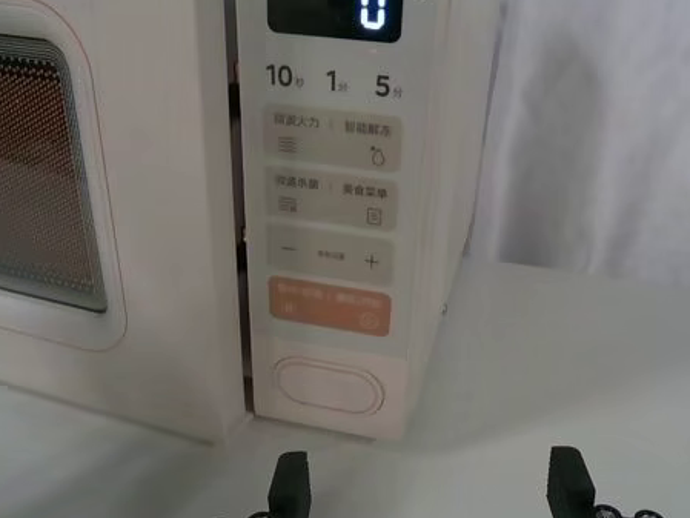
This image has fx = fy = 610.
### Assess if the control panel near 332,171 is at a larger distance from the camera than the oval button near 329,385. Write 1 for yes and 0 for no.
0

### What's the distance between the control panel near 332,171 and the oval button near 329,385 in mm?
111mm

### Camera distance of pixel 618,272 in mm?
About 591mm from the camera.

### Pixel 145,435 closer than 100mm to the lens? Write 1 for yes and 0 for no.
0

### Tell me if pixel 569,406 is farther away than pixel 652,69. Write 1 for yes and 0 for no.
0

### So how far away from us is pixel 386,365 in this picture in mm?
It's about 290mm away.

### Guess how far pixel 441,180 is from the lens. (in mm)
273mm, roughly.

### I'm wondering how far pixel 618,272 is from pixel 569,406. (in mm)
Somewhere around 280mm.

